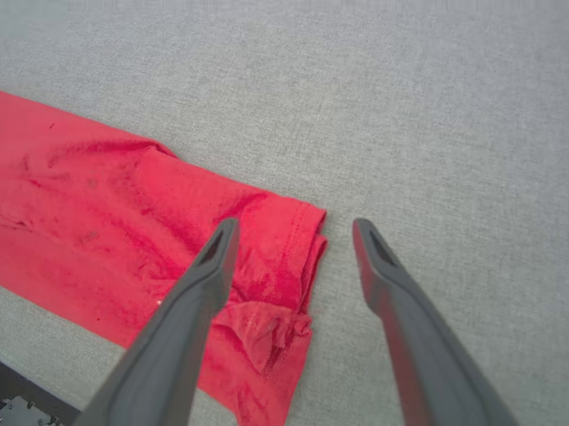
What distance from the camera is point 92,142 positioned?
0.22 m

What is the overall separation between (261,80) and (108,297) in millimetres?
203

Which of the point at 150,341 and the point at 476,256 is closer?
the point at 150,341

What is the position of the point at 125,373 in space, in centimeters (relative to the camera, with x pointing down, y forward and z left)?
(3.2, 5.8, 3.2)

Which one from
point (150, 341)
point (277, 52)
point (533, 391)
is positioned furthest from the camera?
point (277, 52)

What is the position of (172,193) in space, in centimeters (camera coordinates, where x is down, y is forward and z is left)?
(-1.4, 20.3, 7.8)

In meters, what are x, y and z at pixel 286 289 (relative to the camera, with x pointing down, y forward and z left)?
(0.047, 0.180, -0.001)

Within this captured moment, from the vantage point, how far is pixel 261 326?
165 mm

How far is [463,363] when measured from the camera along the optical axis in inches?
2.32

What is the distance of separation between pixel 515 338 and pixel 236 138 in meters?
0.23

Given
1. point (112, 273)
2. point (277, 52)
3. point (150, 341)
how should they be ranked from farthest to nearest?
point (277, 52) → point (112, 273) → point (150, 341)

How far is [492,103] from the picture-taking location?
0.21 m

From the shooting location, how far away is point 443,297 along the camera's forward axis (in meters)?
0.18

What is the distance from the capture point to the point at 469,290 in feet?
0.58

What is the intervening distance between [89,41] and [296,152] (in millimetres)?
260

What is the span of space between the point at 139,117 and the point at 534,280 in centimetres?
31.5

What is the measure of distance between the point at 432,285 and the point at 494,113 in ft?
0.46

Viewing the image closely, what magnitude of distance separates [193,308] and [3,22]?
0.49m

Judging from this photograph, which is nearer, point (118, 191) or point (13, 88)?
point (118, 191)

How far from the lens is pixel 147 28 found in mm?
289

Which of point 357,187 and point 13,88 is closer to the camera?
point 357,187

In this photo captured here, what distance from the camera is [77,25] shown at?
1.016 feet

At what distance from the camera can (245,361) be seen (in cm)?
17.2
